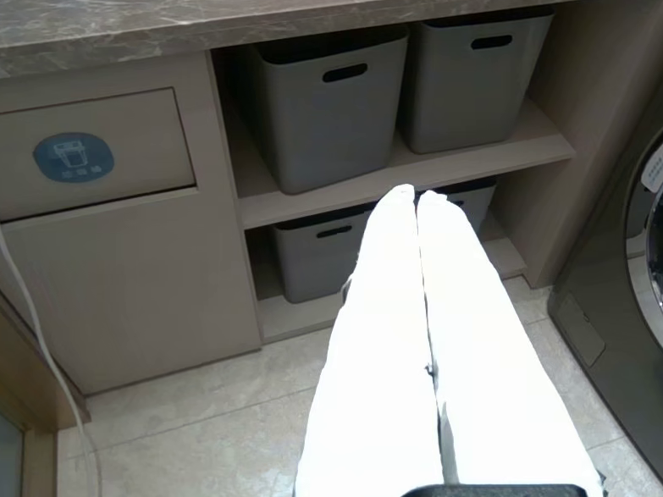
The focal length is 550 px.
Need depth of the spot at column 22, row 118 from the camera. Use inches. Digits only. 29.0
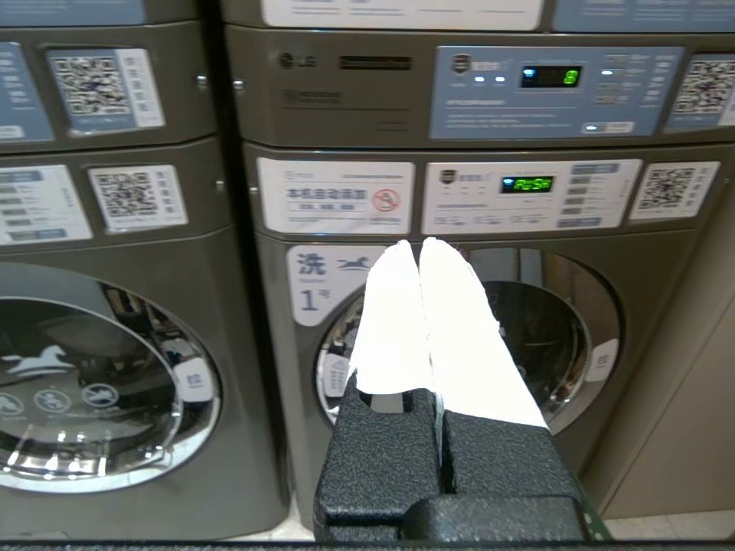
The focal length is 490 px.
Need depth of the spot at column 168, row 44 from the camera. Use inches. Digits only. 21.0
